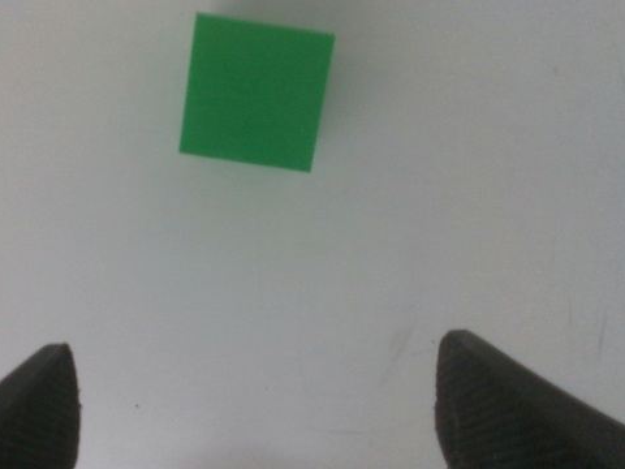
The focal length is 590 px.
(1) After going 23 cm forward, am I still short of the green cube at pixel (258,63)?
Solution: No.
